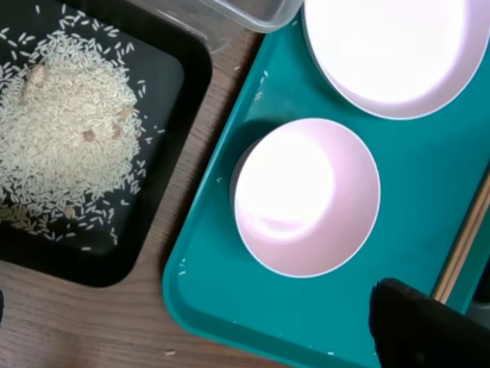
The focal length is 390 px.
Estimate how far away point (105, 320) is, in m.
0.311
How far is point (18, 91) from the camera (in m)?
0.276
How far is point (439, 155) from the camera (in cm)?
37.0
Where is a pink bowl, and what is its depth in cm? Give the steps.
Position in the image: (307, 176)
Edge pixels: (237, 221), (377, 174)
Span in pixels = sqrt((377 - 237)^2 + (221 - 174)^2) = 148 px
True span ≈ 11.5 cm
Distance from the camera = focal length * true span / span in pixels = 390 * 11.5 / 148 = 30.3 cm
